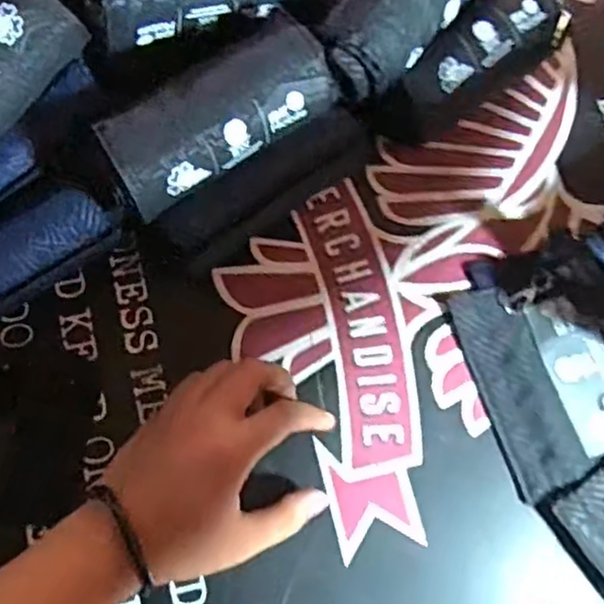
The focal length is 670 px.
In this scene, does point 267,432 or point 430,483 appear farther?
point 430,483

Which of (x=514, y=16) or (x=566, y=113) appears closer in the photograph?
(x=514, y=16)

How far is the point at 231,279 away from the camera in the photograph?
462 mm

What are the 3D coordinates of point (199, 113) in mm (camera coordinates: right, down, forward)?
(-60, -110, 380)

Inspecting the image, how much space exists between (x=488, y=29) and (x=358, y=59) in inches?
4.55

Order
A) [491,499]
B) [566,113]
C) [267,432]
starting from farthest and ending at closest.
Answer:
[566,113] > [491,499] > [267,432]

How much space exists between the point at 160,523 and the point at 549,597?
0.243 metres

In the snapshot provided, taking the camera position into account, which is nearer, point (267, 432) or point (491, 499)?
point (267, 432)

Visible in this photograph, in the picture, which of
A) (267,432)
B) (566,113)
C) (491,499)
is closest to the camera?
(267,432)

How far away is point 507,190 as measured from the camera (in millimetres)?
500

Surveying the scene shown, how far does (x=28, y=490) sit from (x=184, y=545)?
11.6cm

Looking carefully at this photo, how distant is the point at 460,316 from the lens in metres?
0.468

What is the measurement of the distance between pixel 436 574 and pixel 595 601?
0.093 meters

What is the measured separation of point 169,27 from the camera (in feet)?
1.367

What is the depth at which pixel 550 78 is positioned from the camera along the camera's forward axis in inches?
20.64

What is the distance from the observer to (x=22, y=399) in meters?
0.430

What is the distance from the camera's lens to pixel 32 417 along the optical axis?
1.407 ft

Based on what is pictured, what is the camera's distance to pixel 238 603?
41.5 cm

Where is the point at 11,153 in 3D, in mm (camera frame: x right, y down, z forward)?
(-186, -95, 407)

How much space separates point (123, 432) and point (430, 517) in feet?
0.673

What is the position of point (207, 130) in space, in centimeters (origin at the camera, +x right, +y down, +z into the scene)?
(-5.5, -10.0, 37.8)

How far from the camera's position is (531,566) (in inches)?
17.07
